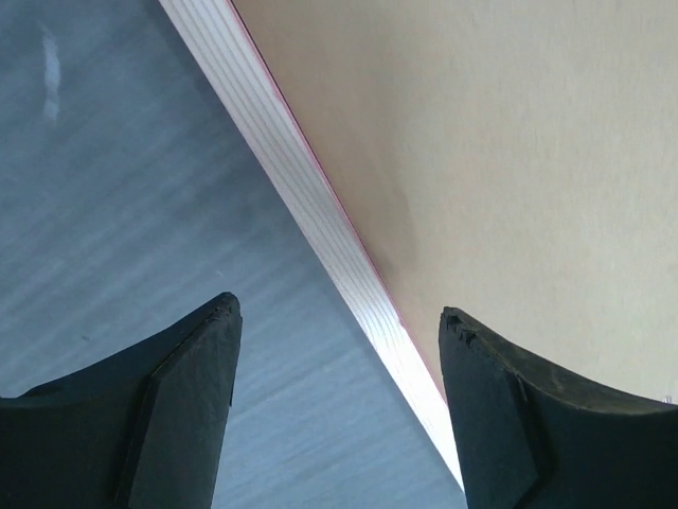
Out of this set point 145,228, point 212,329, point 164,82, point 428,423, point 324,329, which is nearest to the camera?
point 212,329

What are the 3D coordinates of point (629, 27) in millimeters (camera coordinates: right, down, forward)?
(94, -73, 143)

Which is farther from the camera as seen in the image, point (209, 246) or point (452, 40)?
point (209, 246)

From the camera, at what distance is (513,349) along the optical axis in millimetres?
101

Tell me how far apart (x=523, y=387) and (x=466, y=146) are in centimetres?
10.2

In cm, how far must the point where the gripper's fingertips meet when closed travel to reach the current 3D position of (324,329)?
4.9

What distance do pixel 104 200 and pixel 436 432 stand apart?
0.184 meters

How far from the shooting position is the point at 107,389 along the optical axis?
75mm

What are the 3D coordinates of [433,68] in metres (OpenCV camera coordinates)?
(0.030, -0.059, 0.144)

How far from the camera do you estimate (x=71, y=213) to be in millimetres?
155

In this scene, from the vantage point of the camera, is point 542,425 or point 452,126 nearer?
point 542,425

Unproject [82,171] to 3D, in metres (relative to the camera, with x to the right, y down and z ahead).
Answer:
(-0.082, -0.027, 0.148)

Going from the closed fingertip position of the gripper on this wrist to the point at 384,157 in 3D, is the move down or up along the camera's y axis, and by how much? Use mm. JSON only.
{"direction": "up", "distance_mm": 52}

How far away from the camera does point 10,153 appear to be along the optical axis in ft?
0.468

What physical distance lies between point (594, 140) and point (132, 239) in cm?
17.0

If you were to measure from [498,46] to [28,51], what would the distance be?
138mm

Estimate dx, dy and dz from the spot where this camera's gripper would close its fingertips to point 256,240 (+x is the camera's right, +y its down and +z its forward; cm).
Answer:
(-3.1, -2.4, 2.0)

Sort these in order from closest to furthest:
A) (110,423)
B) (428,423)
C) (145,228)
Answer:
(110,423) → (145,228) → (428,423)

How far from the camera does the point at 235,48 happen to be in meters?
0.127

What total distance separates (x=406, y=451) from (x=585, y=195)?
16.2 cm

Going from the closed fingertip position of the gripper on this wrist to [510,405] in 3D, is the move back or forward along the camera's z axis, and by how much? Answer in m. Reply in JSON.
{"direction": "back", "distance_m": 0.067}

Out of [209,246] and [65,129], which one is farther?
[209,246]

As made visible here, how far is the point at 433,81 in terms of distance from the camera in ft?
0.479

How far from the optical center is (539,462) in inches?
2.73

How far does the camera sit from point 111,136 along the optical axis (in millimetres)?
144

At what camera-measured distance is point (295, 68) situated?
5.48 inches

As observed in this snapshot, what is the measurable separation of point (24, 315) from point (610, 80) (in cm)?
22.7
